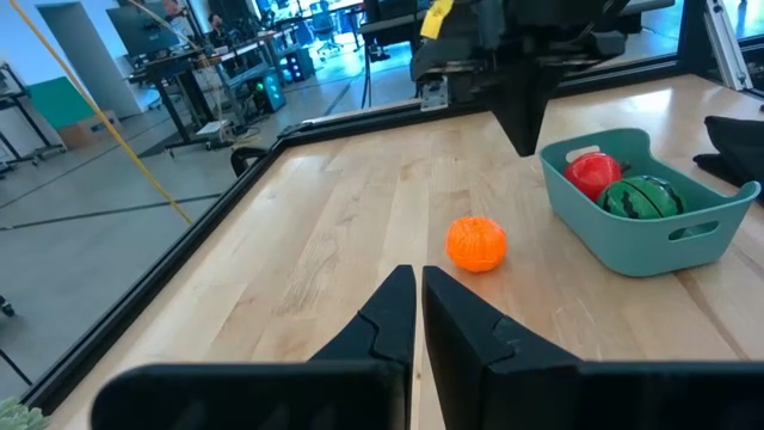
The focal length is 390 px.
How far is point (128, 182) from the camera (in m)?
3.875
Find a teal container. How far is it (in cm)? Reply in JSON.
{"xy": [642, 246], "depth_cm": 26.8}
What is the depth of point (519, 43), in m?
0.306
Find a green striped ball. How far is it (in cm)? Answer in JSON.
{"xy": [640, 197], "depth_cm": 28.6}
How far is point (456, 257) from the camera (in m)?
0.331
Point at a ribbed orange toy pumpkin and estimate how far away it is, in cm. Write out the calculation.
Position in the image: (475, 238)
Edge pixels: (446, 242), (507, 247)
Size in pixels = √((507 − 446)² + (247 − 242)²) = 61 px
Physical size ≈ 5.1 cm
Distance = focal length × physical size ÷ size in pixels = 390 × 5.1 ÷ 61 = 32.6 cm
